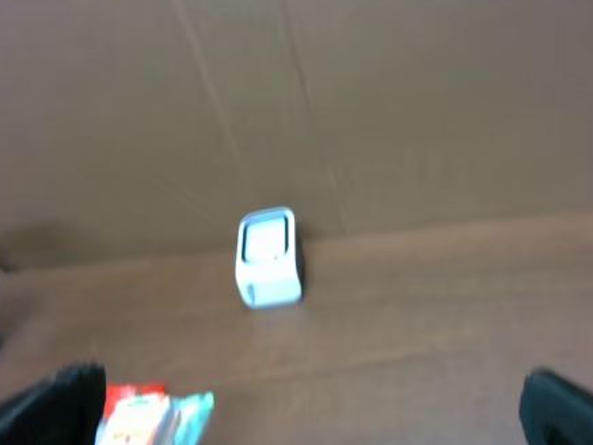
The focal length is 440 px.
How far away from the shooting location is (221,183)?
748mm

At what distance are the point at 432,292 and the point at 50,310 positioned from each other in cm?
66.9

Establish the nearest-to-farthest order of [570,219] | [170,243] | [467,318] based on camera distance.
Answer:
1. [467,318]
2. [570,219]
3. [170,243]

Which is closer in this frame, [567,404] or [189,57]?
[567,404]

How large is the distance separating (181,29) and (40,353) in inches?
21.39

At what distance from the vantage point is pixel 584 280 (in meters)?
0.509

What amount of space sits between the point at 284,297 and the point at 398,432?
256mm

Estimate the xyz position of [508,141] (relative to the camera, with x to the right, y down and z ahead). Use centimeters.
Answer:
(29.3, -11.1, 59.6)

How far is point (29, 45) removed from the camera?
67.8 centimetres

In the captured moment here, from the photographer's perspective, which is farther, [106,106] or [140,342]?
[106,106]

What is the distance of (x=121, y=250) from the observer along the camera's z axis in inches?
35.59

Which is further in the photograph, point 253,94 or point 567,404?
point 253,94

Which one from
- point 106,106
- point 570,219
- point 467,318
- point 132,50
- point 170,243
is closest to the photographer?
point 467,318

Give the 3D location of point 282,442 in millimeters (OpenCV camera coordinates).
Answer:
(-14, 229, 453)

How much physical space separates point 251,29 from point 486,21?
0.970 feet

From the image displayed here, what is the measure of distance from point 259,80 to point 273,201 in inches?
7.99

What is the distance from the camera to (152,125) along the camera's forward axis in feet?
2.335

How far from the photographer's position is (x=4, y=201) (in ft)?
2.956

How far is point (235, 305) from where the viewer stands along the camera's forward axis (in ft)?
2.172

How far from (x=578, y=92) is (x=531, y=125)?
65 millimetres

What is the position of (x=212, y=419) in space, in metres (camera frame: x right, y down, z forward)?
(-0.096, 0.226, 0.504)

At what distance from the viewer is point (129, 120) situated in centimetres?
71.7

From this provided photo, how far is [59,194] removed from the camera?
2.796ft
